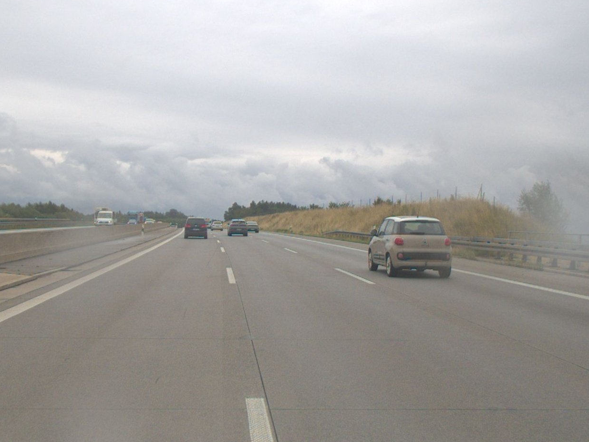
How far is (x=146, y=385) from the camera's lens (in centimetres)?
721

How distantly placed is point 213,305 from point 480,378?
7.07 metres

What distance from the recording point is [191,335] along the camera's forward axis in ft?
33.4

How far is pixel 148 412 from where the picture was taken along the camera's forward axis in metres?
6.13

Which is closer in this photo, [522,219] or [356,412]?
[356,412]

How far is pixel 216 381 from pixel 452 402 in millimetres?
2189

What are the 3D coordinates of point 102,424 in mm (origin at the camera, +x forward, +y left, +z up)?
(5734, 1439, -1454)

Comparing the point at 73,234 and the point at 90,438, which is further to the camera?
the point at 73,234

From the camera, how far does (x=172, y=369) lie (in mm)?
7832

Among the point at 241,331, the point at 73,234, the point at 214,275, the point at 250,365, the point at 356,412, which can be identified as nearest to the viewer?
the point at 356,412

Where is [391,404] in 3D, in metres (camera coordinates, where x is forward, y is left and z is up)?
(6.64, -0.82, -1.49)

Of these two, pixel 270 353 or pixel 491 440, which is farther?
pixel 270 353

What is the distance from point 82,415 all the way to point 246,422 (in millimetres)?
1317

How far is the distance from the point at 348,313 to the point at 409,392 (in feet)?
19.2

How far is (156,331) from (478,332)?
451 centimetres

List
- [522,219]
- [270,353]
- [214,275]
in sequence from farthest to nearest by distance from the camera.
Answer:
[522,219] → [214,275] → [270,353]

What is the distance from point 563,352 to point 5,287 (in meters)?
11.5

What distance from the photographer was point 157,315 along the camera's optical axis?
40.6 feet

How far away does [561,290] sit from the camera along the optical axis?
18.1m

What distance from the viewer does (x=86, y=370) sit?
25.5 ft

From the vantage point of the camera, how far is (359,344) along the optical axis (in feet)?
31.8

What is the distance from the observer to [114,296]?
15.3 meters

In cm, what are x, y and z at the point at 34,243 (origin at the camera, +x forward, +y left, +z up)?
(2804, 962, -79)
